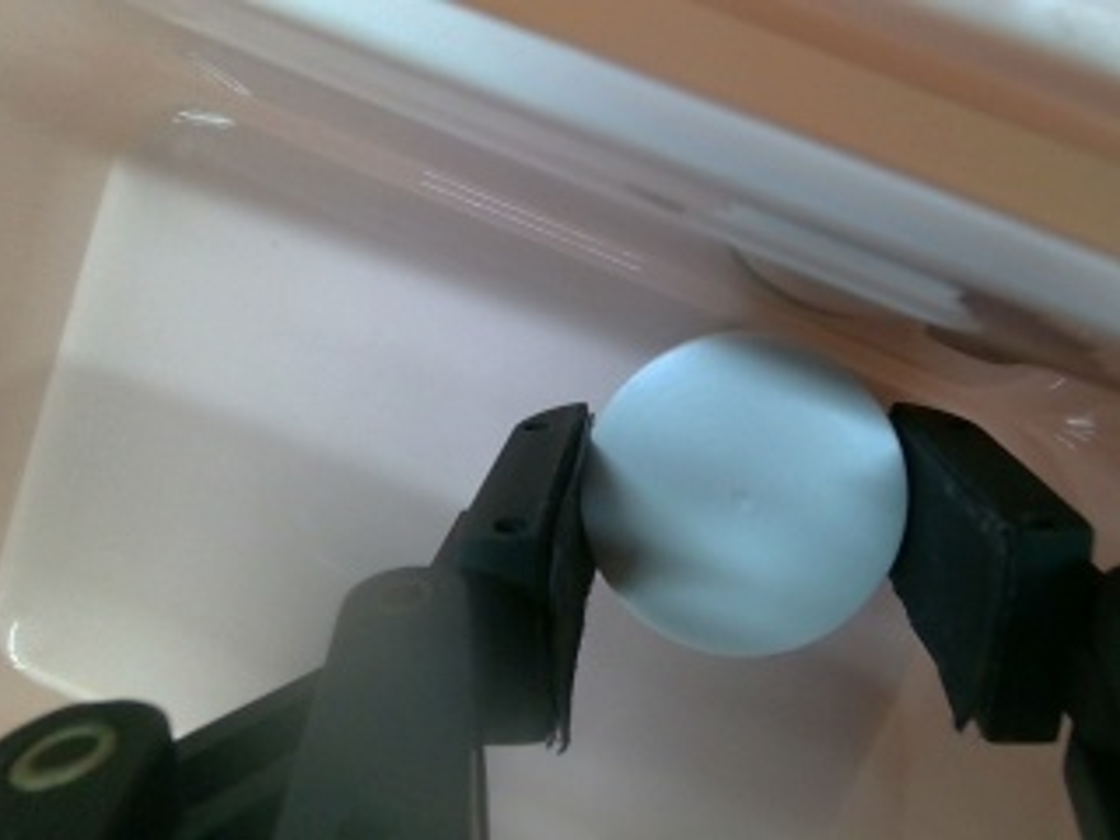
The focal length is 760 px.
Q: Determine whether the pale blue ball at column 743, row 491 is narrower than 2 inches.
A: Yes.
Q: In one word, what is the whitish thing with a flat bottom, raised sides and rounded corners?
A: Container
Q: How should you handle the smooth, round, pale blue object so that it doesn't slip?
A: Keep a steady, even grip on opposite sides near its widest part.
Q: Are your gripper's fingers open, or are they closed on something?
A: Closed on a round object
